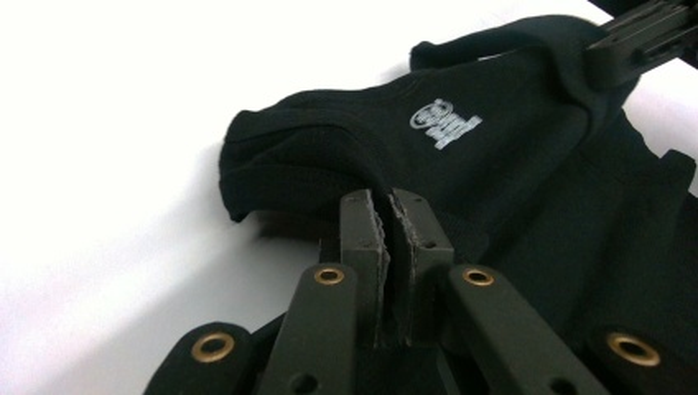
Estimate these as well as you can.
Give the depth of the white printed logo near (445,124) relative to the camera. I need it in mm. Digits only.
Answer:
160
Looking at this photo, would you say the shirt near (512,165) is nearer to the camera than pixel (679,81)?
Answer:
Yep.
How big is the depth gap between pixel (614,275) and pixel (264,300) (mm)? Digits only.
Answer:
52
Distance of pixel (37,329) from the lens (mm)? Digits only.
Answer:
129
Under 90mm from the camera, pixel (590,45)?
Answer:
Nope.
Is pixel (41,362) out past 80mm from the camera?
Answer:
Yep.
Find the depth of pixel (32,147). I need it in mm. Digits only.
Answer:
164
